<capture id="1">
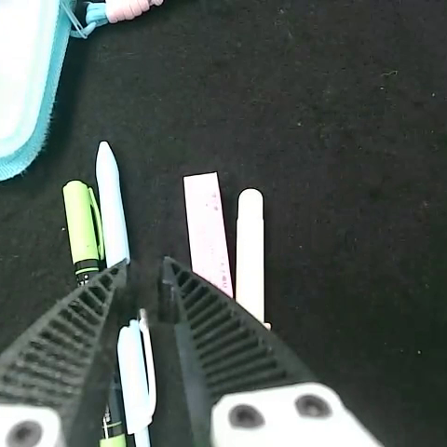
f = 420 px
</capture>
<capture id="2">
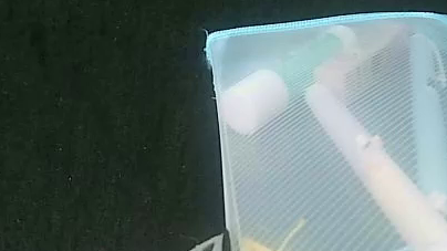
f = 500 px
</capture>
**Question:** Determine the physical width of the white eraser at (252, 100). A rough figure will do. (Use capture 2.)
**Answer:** ~4 centimetres.

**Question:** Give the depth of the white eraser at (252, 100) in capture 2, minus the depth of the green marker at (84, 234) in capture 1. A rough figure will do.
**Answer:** 6 centimetres.

